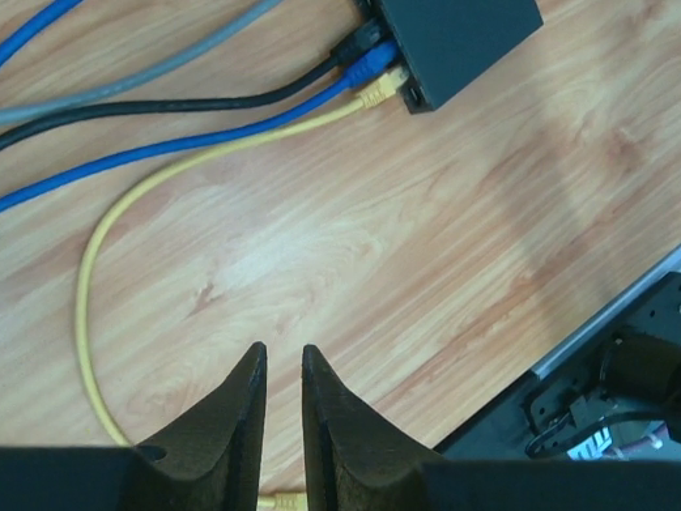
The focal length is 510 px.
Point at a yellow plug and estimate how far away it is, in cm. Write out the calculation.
Location: (387, 85)
Endpoints: (363, 103), (407, 71)
Apparent span = sqrt((407 - 363)^2 + (103 - 71)^2) = 54 px
True span: about 3.4 cm
Depth = focal length * true span / apparent span = 510 * 3.4 / 54 = 32.1 cm
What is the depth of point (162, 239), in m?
0.287
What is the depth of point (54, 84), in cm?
25.1
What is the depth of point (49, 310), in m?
0.272
